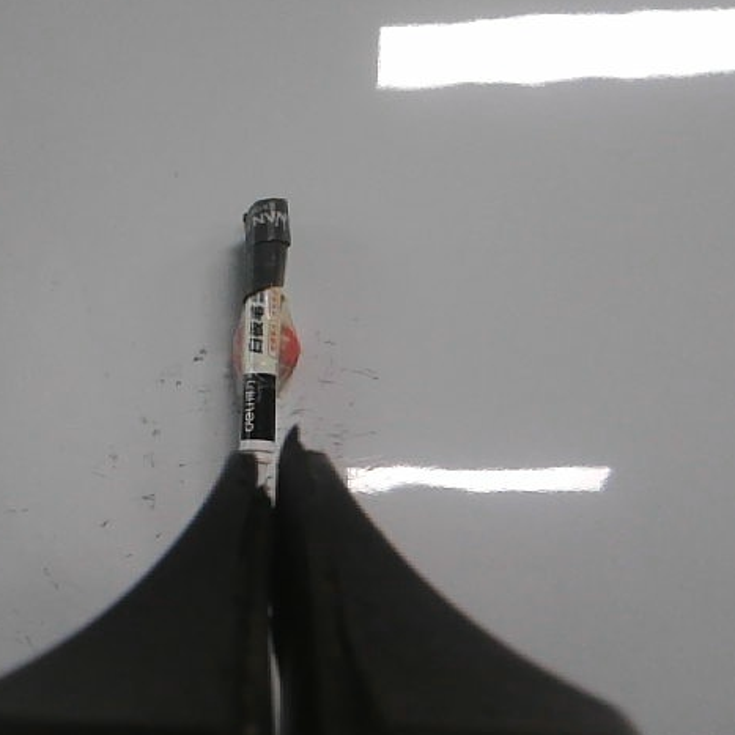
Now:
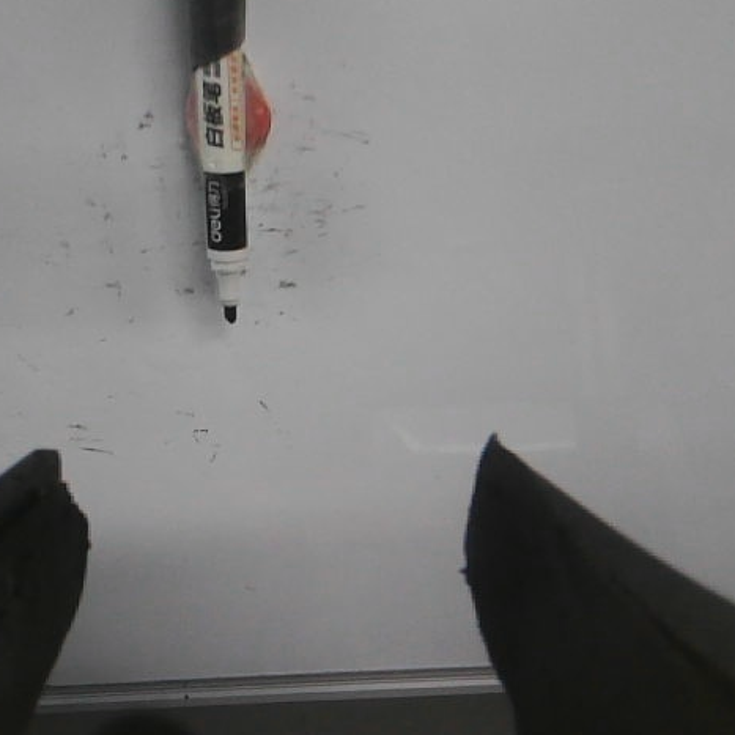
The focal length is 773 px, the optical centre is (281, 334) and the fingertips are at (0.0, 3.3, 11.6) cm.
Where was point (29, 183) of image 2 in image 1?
[95, 401]
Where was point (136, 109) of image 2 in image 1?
[193, 345]
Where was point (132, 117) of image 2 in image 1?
[190, 351]
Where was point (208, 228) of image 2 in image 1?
[242, 423]
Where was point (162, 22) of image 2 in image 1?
[223, 285]
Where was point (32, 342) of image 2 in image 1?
[60, 554]
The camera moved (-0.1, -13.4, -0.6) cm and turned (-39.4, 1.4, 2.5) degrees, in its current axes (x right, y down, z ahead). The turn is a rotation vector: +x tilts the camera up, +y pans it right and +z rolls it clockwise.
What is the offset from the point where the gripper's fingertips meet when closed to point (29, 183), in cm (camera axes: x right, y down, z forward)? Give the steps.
In image 1: (95, 401)
Lens distortion: small
Corrected for the turn = (95, 401) rotated by (39.4, -1.4, -2.5) degrees = (24, -186)
Parallax in y = -186 − 183 = -369 px
Pixels from centre = -186 − 334 = -520 px
Depth = (focal length × move down − pixels from centre × move ahead) ÷ parallax = (773 × (-13.4) − (-520) × (-0.6)) ÷ (-369) = (-10358.2 − 312) ÷ (-369) = -10670.2 ÷ (-369) = 28.9 cm
Right of the camera = (x − centre x) × depth ÷ focal length = (29 − 281) × 28.9 ÷ 773 = -9.4 cm
Down from the camera = (y − centre y) × depth ÷ focal length = (183 − 334) × 28.9 ÷ 773 = -5.6 cm
From the fingertips = (right, down, depth) − fingertips = (-9.4, -5.6, 28.9) − (0.0, 3.3, 11.6) = (-9.4, -8.9, 17.3) cm
If I closed now, would that point be between the fingertips? no
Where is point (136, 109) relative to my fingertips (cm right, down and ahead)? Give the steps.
In image 1: (193, 345)
Lens distortion: small
Corrected for the turn = (193, 345) rotated by (39.4, -1.4, -2.5) degrees = (132, -277)
Parallax in y = -277 − 109 = -386 px
Pixels from centre = -277 − 334 = -611 px
Depth = (focal length × move down − pixels from centre × move ahead) ÷ parallax = (773 × (-13.4) − (-611) × (-0.6)) ÷ (-386) = (-10358.2 − 366.6) ÷ (-386) = -10724.8 ÷ (-386) = 27.8 cm
Right of the camera = (x − centre x) × depth ÷ focal length = (136 − 281) × 27.8 ÷ 773 = -5.2 cm
Down from the camera = (y − centre y) × depth ÷ focal length = (109 − 334) × 27.8 ÷ 773 = -8.1 cm
From the fingertips = (right, down, depth) − fingertips = (-5.2, -8.1, 27.8) − (0.0, 3.3, 11.6) = (-5.2, -11.4, 16.2) cm
If I closed now, would that point be between the fingertips? no
